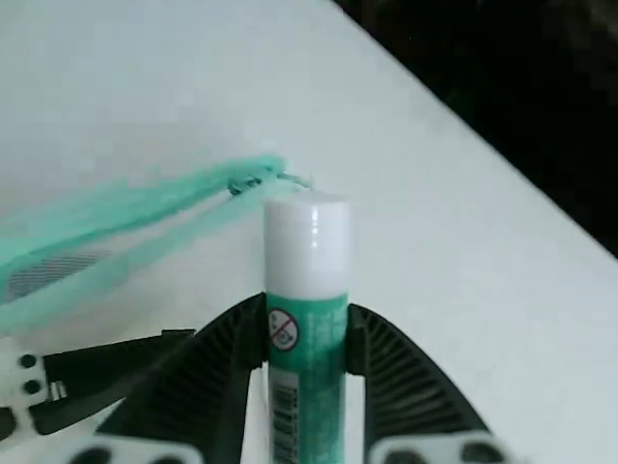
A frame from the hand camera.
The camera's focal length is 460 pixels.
What depth would a depth sensor at the camera report for the spot at (x=446, y=266)? Answer in a sentence.
Answer: By my estimate, the spot at (x=446, y=266) is 41.8cm from the camera.
how about the spot at (x=406, y=423), is it farther than 10cm from the camera
True or false?
Answer: false
Compute the depth of the spot at (x=263, y=326) in camera coordinates. Answer in a sentence.
Answer: From the lens, the spot at (x=263, y=326) is about 13.2cm away.
For the spot at (x=419, y=445) and the spot at (x=343, y=192), which is farther from the camera? Answer in a sentence.
Answer: Depth comparison of the spot at (x=419, y=445) and the spot at (x=343, y=192): the farther is the spot at (x=343, y=192).
Judging from the image, how far is the spot at (x=343, y=192) from the spot at (x=170, y=245)? Answer in a sentence.
Answer: The 3D distance between the spot at (x=343, y=192) and the spot at (x=170, y=245) comes to 15.9cm.
Need depth of the spot at (x=282, y=140) from the camera. Answer in a sentence.
Answer: Relative to the camera, the spot at (x=282, y=140) sits at a depth of 43.8cm.
Estimate how far the spot at (x=282, y=140) lies from the spot at (x=263, y=326) in the physical scene. Answer in a sentence.
Answer: The estimated distance from the spot at (x=282, y=140) to the spot at (x=263, y=326) is 32.6cm.
For this image, determine the depth of the spot at (x=170, y=245). Answer in a sentence.
Answer: From the lens, the spot at (x=170, y=245) is about 38.3cm away.
